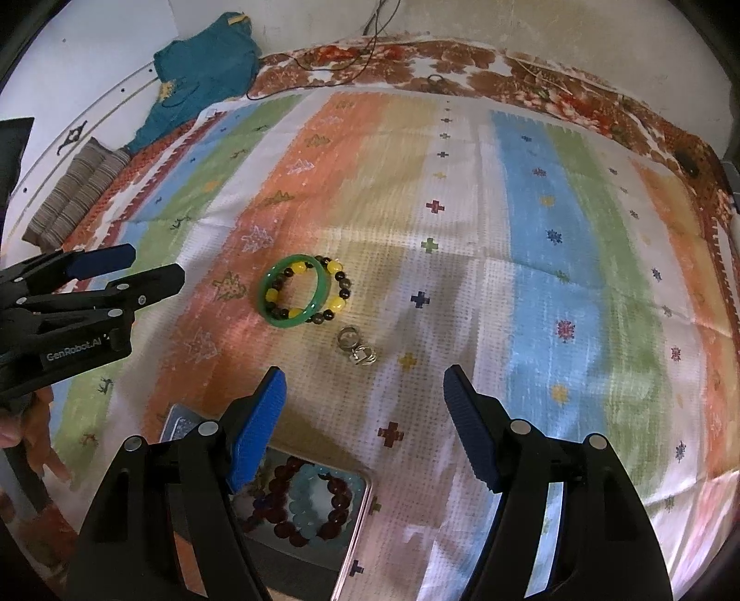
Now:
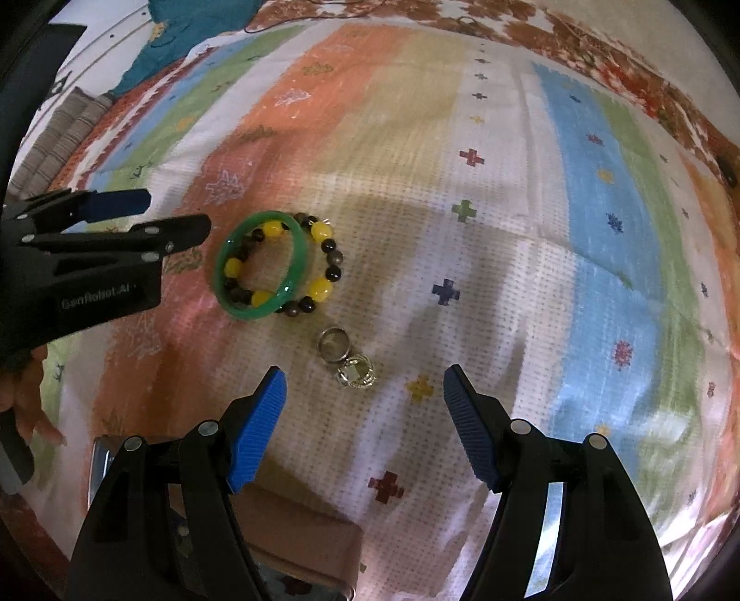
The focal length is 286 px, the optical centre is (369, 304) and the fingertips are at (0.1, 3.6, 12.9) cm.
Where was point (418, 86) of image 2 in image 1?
[396, 151]
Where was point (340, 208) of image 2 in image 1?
[345, 251]
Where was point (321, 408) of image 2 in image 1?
[341, 381]
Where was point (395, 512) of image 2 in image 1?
[399, 453]
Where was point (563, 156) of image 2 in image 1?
[508, 193]
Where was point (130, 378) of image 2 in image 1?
[187, 378]
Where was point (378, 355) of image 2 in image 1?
[378, 343]
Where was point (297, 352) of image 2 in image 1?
[323, 346]
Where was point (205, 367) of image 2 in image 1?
[254, 364]
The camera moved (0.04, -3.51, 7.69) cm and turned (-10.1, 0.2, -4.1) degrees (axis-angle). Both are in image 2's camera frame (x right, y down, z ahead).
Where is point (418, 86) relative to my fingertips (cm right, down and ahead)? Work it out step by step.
Same point in image 1: (396, 151)
Lens distortion: too large to triangulate
Estimated depth ≈ 21.6 cm
Right of the camera ≈ 4.7 cm
Down from the camera ≈ -21.3 cm
Offset = (right, down, depth) - fingertips = (4.7, -21.3, 21.6) - (0.1, 3.6, 12.9) = (4.6, -24.9, 8.7) cm
Between the fingers? no
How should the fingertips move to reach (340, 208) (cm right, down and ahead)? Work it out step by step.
Same point in image 1: (345, 251)
Lens distortion: too large to triangulate
Estimated depth ≈ 17.4 cm
Right of the camera ≈ -1.9 cm
Down from the camera ≈ -6.1 cm
Offset = (right, down, depth) - fingertips = (-1.9, -6.1, 17.4) - (0.1, 3.6, 12.9) = (-2.0, -9.7, 4.5) cm
Between the fingers? no
